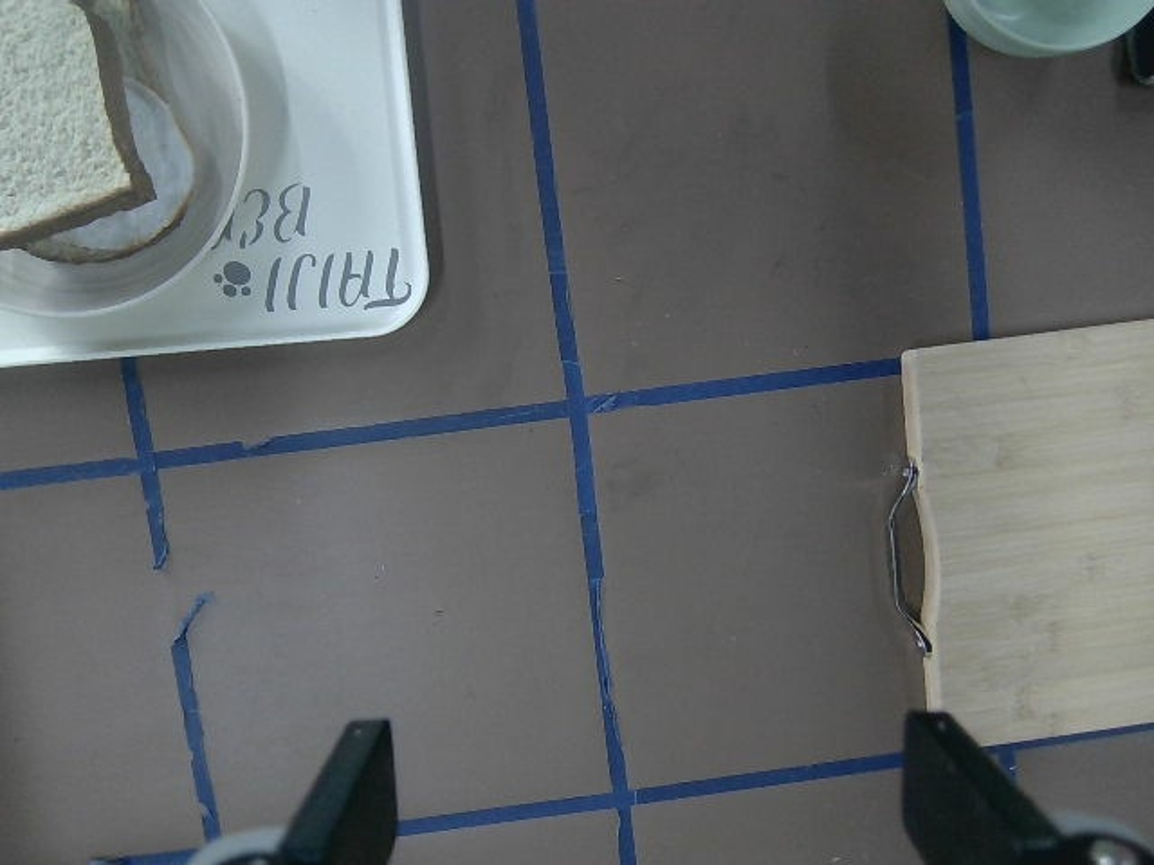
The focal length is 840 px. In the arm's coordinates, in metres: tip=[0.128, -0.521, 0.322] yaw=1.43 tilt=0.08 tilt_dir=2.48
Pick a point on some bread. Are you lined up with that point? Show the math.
Bread: at (69, 161)
Spot straight below the gripper: (582, 508)
Offset right in the image ≈ -0.245 m
Offset up in the image ≈ 0.182 m
Image right, in the arm's axes = (cos(yaw), sin(yaw)) = (cos(1.43), sin(1.43)) = (0.140, 0.990)
Image up, in the arm's axes = (-sin(yaw), cos(yaw)) = (-0.990, 0.140)
Move = offset right × image right + offset up × image up = -0.245 × (0.140, 0.990) + 0.182 × (-0.990, 0.140) = (-0.214, -0.217) m
Goal = tip + move = (0.128, -0.521) + (-0.214, -0.217) = (-0.086, -0.738) m
Distance to move = √((-0.214)² + (-0.217)²) = 0.305 m
Lined up (within 0.02 m)? 0.305 ≥ 0.02, so no
